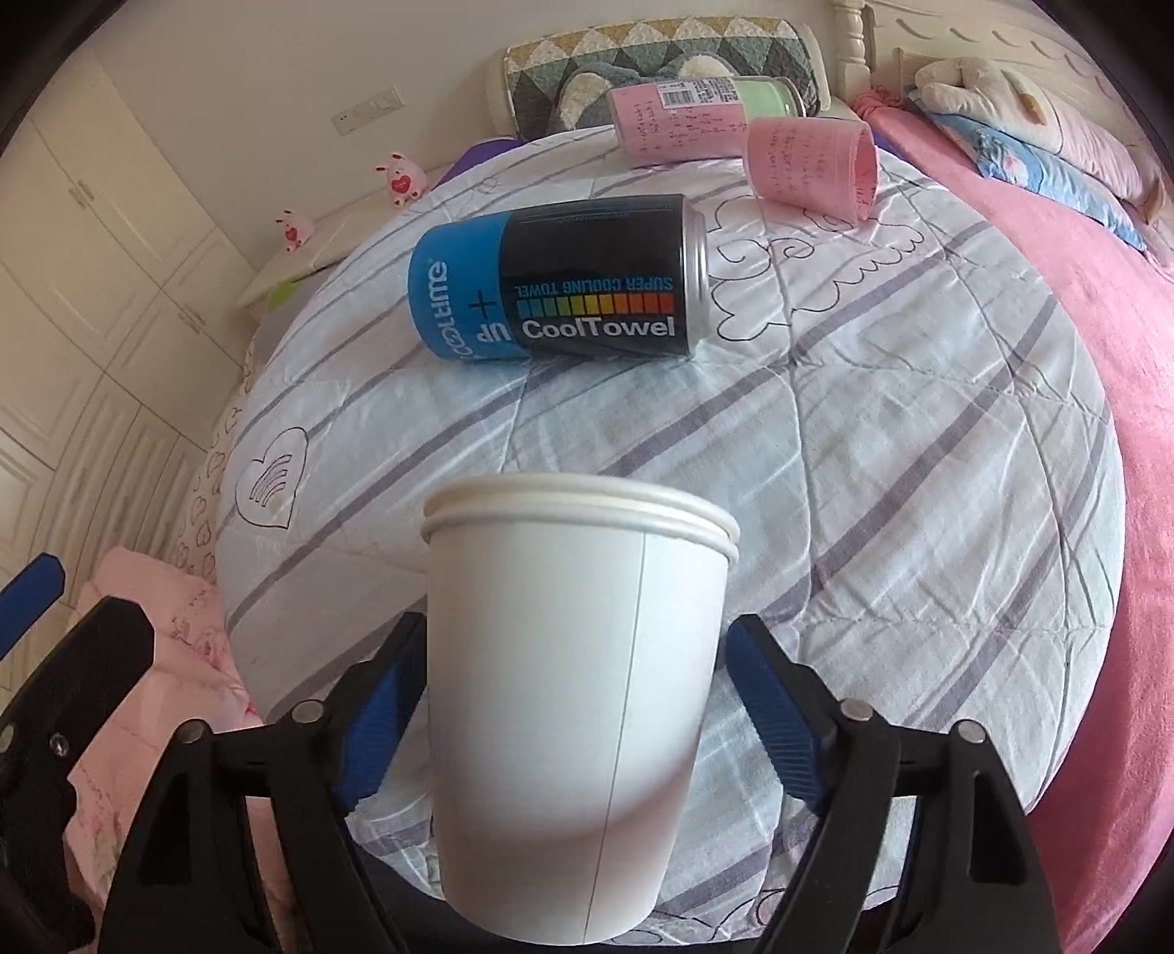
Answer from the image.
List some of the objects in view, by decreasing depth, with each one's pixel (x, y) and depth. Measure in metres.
1. pink pig figurine: [298, 228], 1.116 m
2. pink pig figurine: [406, 181], 0.927 m
3. pink cup: [827, 166], 0.157 m
4. black and blue can: [618, 277], 0.135 m

